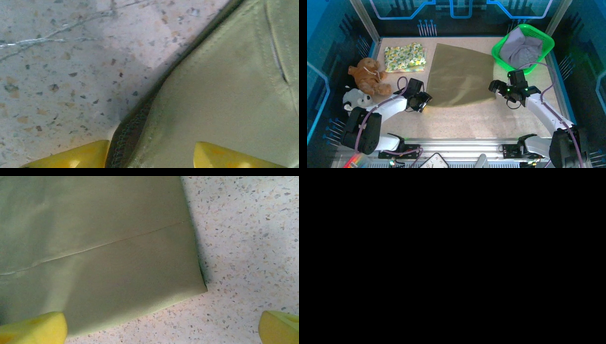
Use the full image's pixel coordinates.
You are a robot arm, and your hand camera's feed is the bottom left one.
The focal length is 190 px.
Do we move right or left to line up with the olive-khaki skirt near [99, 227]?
left

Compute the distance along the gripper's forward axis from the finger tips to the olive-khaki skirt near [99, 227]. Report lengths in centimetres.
15.4

